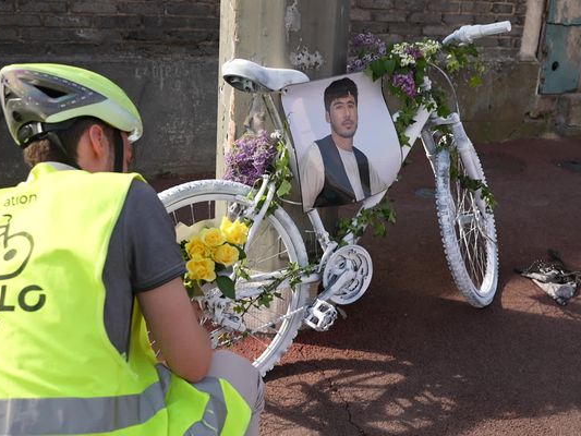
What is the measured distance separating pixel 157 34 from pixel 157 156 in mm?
931

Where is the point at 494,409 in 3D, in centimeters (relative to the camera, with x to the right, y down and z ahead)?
(85, 80, 310)

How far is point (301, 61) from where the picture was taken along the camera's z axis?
3.24 meters

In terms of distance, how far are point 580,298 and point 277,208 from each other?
78.8 inches

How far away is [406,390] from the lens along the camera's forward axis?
3.21 metres

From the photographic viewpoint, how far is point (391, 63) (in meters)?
3.24

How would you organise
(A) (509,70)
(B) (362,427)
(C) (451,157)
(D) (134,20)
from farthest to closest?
1. (A) (509,70)
2. (D) (134,20)
3. (C) (451,157)
4. (B) (362,427)

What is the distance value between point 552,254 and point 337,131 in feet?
6.86

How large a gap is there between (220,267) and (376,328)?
5.10 feet

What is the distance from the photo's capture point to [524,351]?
11.6 ft

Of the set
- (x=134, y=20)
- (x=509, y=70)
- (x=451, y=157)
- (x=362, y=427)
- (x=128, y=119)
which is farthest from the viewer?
(x=509, y=70)

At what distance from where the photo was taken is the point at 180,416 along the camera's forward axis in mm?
1719

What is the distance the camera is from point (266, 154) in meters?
3.06

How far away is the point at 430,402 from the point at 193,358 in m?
1.66

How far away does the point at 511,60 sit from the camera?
23.5ft

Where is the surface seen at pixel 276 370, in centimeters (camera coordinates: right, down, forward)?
(-7, 70, 337)

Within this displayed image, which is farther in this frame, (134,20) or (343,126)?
(134,20)

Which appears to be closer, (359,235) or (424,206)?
(359,235)

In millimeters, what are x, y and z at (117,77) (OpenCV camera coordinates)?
(-1278, -1033, 5412)

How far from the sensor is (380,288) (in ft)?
13.5

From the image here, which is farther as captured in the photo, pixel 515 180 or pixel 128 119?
pixel 515 180

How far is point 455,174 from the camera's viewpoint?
3754 millimetres

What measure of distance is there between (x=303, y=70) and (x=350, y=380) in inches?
54.9
